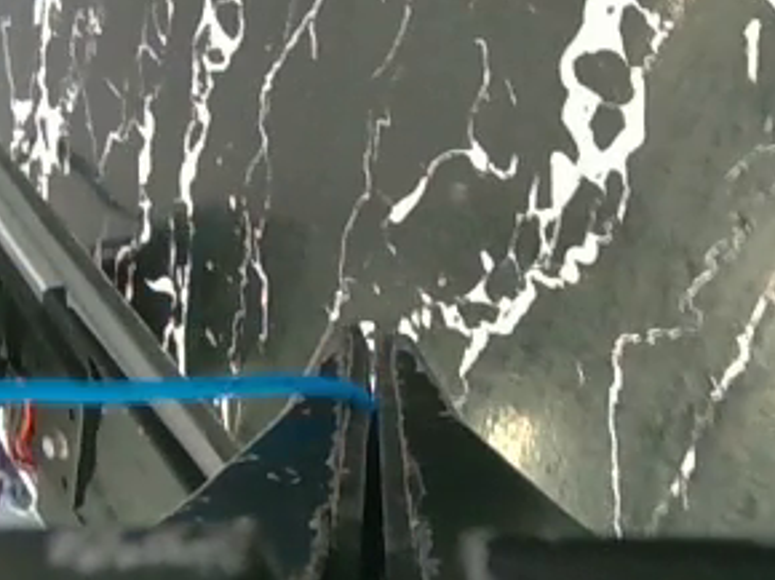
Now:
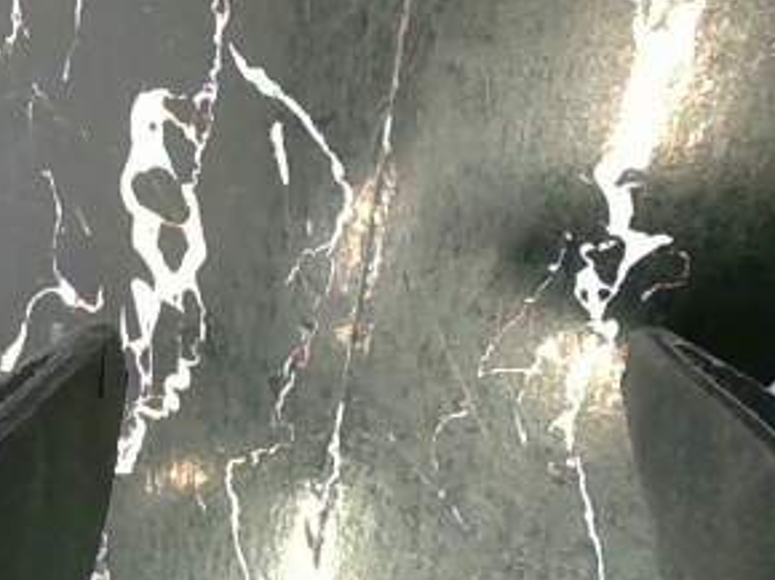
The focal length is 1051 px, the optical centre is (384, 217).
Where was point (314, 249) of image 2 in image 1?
[767, 147]
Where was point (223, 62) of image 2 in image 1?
out of view
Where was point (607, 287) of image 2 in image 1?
out of view
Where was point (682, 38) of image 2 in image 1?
out of view
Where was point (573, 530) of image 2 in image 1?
out of view
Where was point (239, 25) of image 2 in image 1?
out of view
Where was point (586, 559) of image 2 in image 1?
out of view
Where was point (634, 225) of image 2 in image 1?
out of view
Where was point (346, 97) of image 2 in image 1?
out of view
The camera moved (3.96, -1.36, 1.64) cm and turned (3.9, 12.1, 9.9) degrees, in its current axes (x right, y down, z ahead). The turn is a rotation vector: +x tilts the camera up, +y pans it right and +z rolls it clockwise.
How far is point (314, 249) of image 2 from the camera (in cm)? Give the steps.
In image 1: (767, 147)
Lens distortion: small
With the camera's turn undone = (767, 147) rotated by (-3.9, -12.1, -9.9) degrees = (520, 178)
Parallax in x = 520 − 314 = 206 px
Pixels from centre = 520 − 384 = 136 px
Depth = (focal length × move right − pixels from centre × move ahead) / parallax = (1051 × 3.96 − 136 × 1.64) / 206 = (4161.96 − 223.04) / 206 = 3938.92 / 206 = 19.1 cm
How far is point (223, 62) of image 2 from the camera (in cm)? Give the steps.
In image 1: out of view, so can't triangulate
Depth by eye ≈ 19.4 cm
